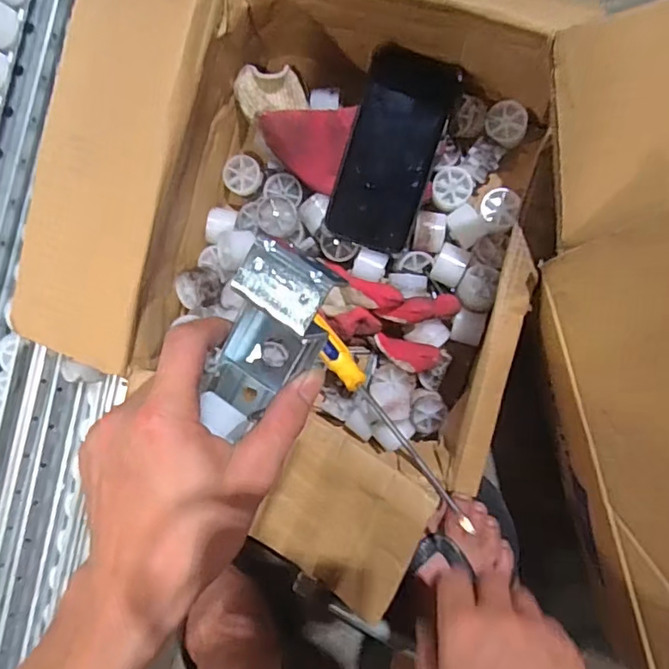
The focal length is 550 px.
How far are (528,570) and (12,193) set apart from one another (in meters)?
0.568

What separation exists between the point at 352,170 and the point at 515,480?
313mm

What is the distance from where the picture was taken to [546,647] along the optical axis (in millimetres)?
299

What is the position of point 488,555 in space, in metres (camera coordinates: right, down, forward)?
(0.131, 0.188, 0.467)

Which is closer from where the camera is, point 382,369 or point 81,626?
point 81,626

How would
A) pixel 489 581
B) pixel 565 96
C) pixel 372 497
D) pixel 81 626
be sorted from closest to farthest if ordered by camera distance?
pixel 81 626
pixel 565 96
pixel 489 581
pixel 372 497

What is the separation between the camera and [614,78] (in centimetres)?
31.6

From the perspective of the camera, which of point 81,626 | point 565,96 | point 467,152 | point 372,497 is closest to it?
point 81,626

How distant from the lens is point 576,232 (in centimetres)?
35.2

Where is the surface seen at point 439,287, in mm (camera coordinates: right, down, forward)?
(96, -43, 502)

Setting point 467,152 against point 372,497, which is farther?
point 467,152

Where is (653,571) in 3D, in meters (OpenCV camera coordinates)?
(0.190, 0.141, 0.326)

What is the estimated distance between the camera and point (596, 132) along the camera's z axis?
1.076 ft

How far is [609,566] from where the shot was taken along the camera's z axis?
1.182ft

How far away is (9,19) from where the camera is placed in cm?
45.6

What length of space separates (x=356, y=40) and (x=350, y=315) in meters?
0.234

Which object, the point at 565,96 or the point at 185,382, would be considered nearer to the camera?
the point at 185,382

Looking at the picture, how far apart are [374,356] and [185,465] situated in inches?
11.36

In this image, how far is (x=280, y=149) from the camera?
470 mm

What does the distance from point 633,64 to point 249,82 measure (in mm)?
298

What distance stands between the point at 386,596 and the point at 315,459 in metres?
0.117

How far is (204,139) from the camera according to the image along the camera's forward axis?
1.541ft

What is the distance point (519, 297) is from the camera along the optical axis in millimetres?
389
